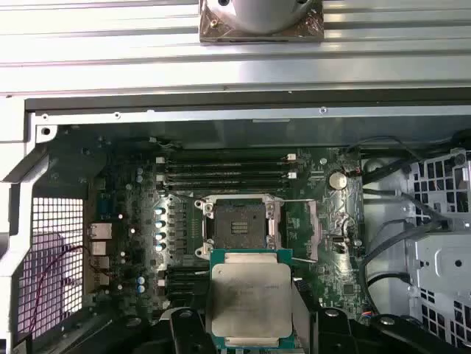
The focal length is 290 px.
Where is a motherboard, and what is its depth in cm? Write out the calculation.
Location: (174, 206)
Edge pixels: (90, 232), (362, 231)
Apparent span = sqrt((362 - 90)^2 + (232 - 231)^2) = 272 px
Real span ≈ 29.9 cm
Depth = focal length * real span / apparent span = 290 * 29.9 / 272 = 31.9 cm
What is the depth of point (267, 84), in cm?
36.7
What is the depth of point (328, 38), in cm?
37.0
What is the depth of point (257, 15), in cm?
34.1
